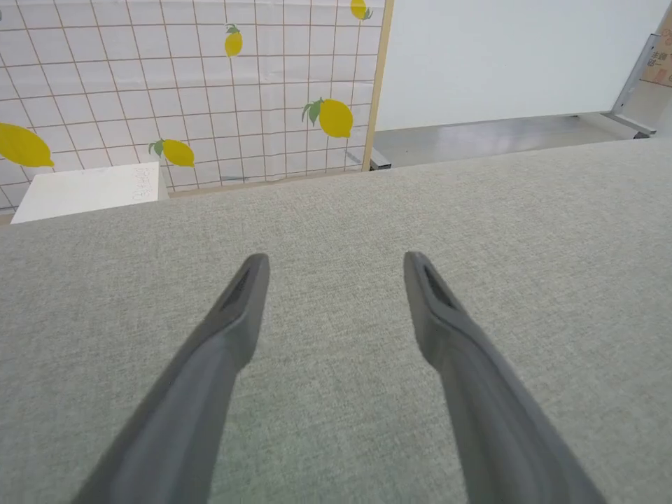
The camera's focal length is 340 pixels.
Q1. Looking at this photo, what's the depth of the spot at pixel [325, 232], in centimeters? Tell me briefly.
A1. About 20.6 cm from the camera.

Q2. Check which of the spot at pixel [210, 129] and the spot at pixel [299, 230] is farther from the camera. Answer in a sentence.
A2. The farther one is the spot at pixel [210, 129].

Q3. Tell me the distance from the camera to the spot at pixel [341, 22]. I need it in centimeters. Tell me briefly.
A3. Close to 61.7 cm.

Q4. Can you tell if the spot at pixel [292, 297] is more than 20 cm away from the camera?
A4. No

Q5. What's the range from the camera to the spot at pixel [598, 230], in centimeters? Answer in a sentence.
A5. The spot at pixel [598, 230] sits about 22.4 cm away.

